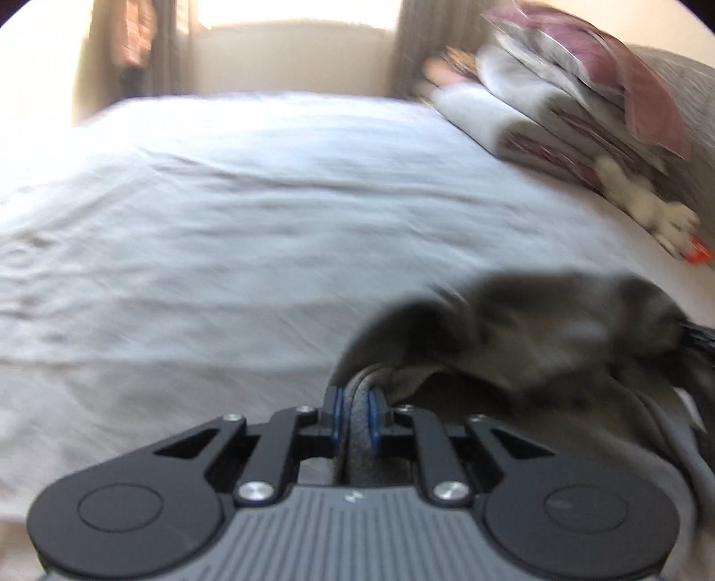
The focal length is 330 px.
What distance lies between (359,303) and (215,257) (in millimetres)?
140

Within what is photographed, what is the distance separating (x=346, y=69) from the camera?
1913 millimetres

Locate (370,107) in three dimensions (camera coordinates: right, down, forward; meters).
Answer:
(0.063, -0.756, 1.050)

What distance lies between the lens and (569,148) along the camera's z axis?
656 millimetres

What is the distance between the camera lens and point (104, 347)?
0.192 metres

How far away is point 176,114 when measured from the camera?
857mm

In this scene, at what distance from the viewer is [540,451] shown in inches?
2.84

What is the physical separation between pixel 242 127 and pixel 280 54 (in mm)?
1796

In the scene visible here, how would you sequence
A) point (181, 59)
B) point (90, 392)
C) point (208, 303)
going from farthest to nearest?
point (181, 59), point (208, 303), point (90, 392)

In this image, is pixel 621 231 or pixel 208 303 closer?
pixel 208 303

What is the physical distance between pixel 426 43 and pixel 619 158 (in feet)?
6.007

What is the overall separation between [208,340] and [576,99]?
89.5cm

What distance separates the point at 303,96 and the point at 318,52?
46.09 inches

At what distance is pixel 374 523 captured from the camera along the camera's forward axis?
52mm

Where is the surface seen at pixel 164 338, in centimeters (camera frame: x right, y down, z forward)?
(-13.3, 1.7, 20.9)

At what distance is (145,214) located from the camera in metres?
0.336

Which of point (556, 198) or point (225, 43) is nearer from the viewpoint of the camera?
point (556, 198)

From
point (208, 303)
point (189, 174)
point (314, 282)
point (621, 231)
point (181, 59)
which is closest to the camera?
point (208, 303)

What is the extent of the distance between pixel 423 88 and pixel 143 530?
96.77 inches

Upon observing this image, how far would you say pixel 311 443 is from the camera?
95mm

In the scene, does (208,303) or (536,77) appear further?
(536,77)

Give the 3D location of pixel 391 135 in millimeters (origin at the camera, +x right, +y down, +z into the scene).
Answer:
(92, -427, 712)

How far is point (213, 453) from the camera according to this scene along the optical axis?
7.1 centimetres
